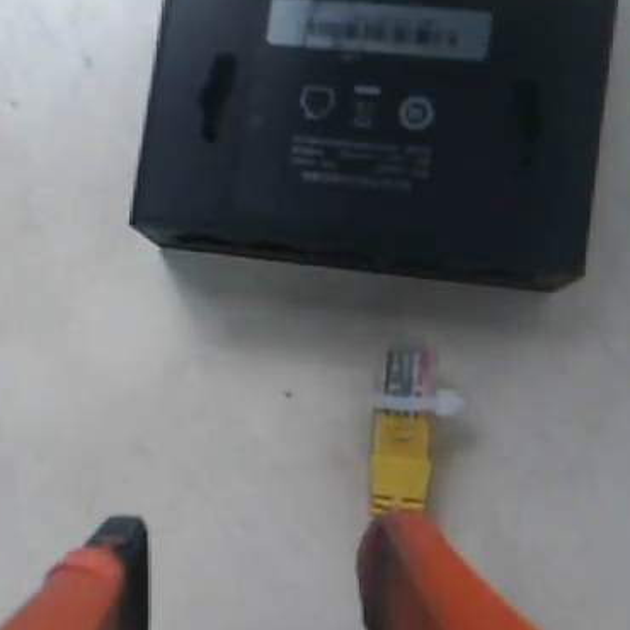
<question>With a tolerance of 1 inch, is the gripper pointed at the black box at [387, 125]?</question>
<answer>nope</answer>
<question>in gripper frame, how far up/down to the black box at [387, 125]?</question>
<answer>up by 2.3 inches</answer>
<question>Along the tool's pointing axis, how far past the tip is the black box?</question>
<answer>2.1 inches</answer>
